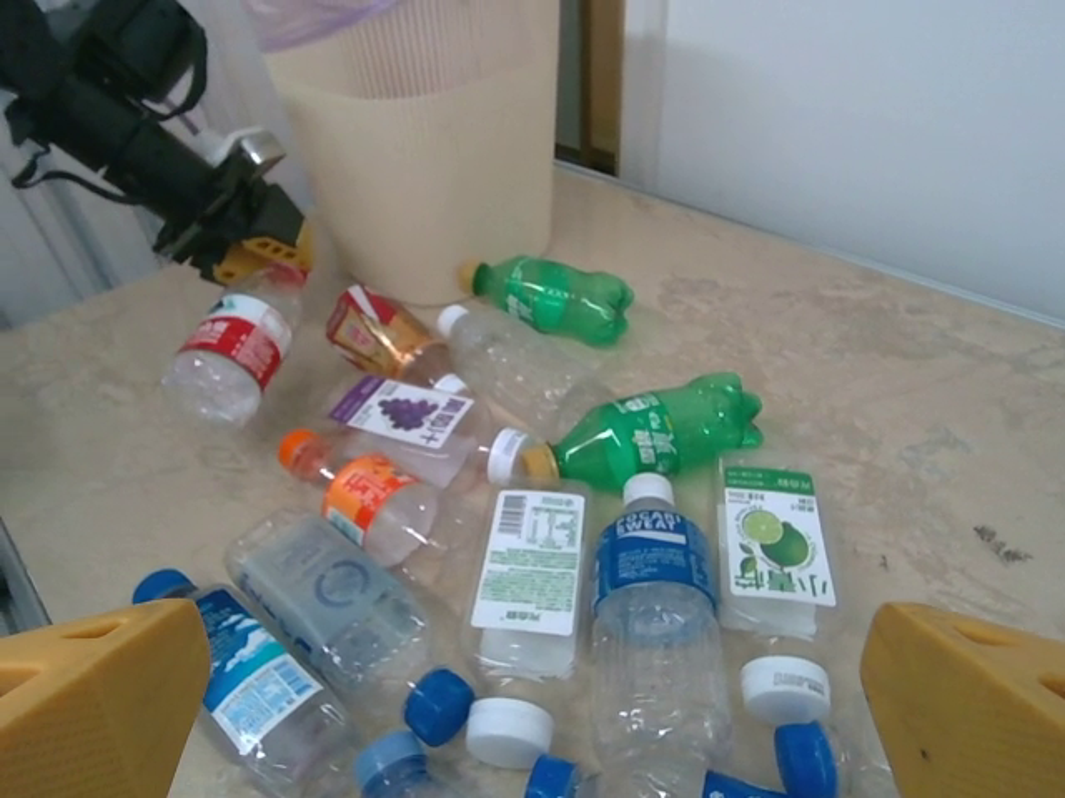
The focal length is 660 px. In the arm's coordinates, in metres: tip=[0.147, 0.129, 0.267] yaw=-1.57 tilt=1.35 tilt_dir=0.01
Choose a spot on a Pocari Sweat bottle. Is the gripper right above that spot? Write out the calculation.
Pocari Sweat bottle: pixel (659, 694)
Where the gripper would land: below the picture
Offset right in the picture ~ 0.047 m
Offset up in the picture ~ 0.086 m
Picture right, in the arm's axes = (cos(yaw), sin(yaw)) = (cos(-1.57), sin(-1.57)) = (0.001, -1.000)
Picture up, in the arm's axes = (-sin(yaw), cos(yaw)) = (1.000, 0.001)
Move = offset right * picture right + offset up * picture up = 0.047 * (0.001, -1.000) + 0.086 * (1.000, 0.001) = (0.086, -0.047) m
Target = tip + move = (0.147, 0.129) + (0.086, -0.047) = (0.233, 0.082) m
Length of the move = sqrt(0.086**2 + (-0.047)**2) = 0.098 m
Lined up (within 0.02 m)? 0.098 >= 0.02, so no
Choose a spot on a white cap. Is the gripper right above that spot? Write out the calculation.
White cap: pixel (508, 730)
Where the gripper would land: below the picture
Offset right in the picture ~ -0.020 m
Offset up in the picture ~ 0.080 m
Picture right, in the arm's axes = (cos(yaw), sin(yaw)) = (cos(-1.57), sin(-1.57)) = (0.001, -1.000)
Picture up, in the arm's axes = (-sin(yaw), cos(yaw)) = (1.000, 0.001)
Move = offset right * picture right + offset up * picture up = -0.020 * (0.001, -1.000) + 0.080 * (1.000, 0.001) = (0.080, 0.020) m
Target = tip + move = (0.147, 0.129) + (0.080, 0.020) = (0.227, 0.149) m
Length of the move = sqrt(0.080**2 + 0.020**2) = 0.082 m
Lined up (within 0.02 m)? 0.082 >= 0.02, so no
